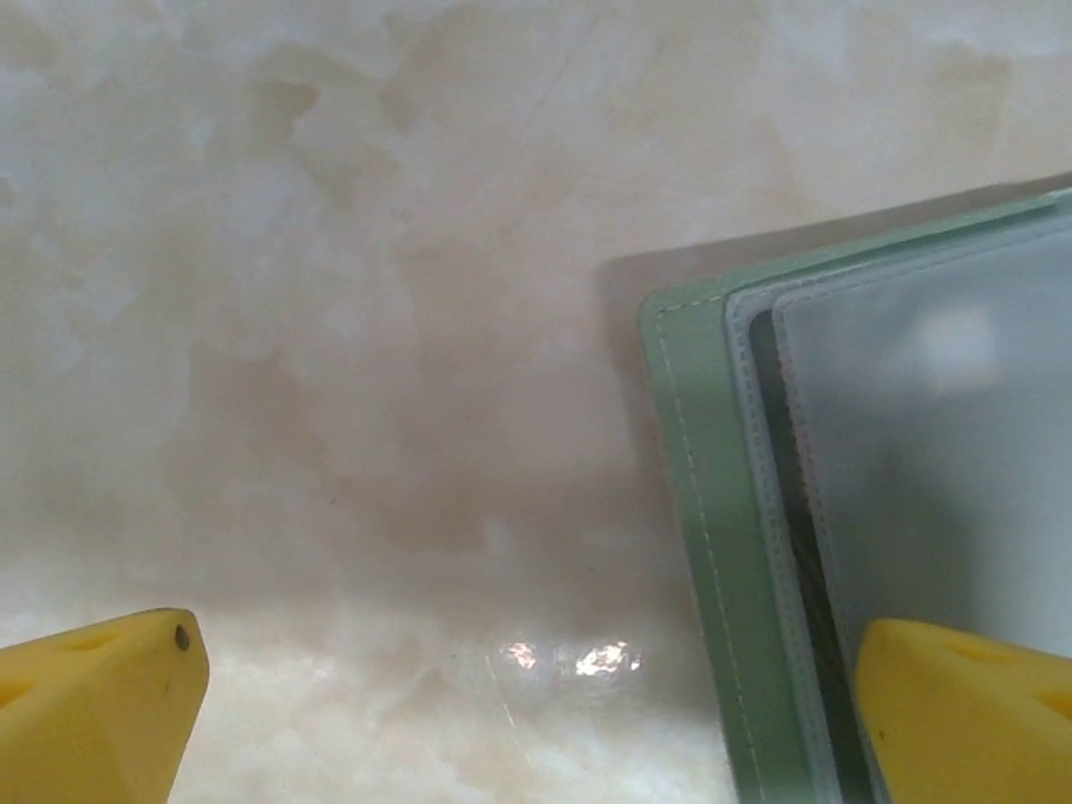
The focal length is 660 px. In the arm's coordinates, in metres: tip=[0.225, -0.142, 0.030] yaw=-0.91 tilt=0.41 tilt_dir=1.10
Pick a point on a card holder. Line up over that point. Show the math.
Card holder: pixel (704, 551)
Going straight down, the gripper lands at: (552, 595)
Error right in the picture ≈ 0.026 m
Error up in the picture ≈ 0.012 m
Picture right, in the arm's axes = (cos(yaw), sin(yaw)) = (cos(-0.91), sin(-0.91)) = (0.614, -0.790)
Picture up, in the arm's axes = (-sin(yaw), cos(yaw)) = (0.790, 0.614)
Move = error right × picture right + error up × picture up = 0.026 × (0.614, -0.790) + 0.012 × (0.790, 0.614) = (0.025, -0.013) m
Goal = tip + move = (0.225, -0.142) + (0.025, -0.013) = (0.250, -0.155) m
Distance to move = √(0.025² + (-0.013)²) = 0.028 m
Already lined up (within 0.02 m)? 0.028 ≥ 0.02, so no
